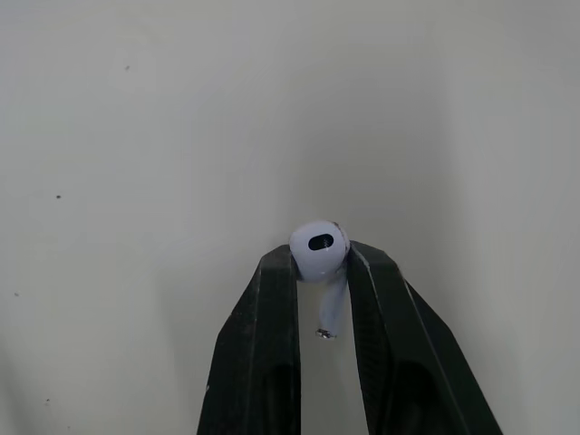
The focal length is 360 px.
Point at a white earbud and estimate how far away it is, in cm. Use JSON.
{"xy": [319, 244], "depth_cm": 9.2}
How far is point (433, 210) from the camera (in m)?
0.112
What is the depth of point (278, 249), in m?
0.092
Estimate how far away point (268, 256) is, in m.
0.087
